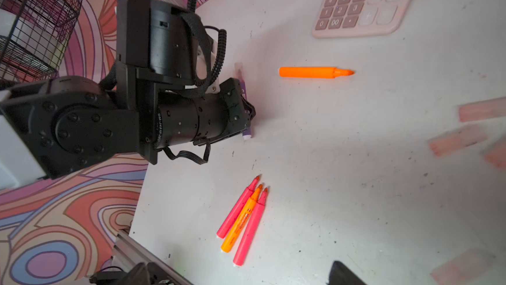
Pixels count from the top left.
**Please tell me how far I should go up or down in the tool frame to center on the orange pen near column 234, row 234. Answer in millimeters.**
down: 150

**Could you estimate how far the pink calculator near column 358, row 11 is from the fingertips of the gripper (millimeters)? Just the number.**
351

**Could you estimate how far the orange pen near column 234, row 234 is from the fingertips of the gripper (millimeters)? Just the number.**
226

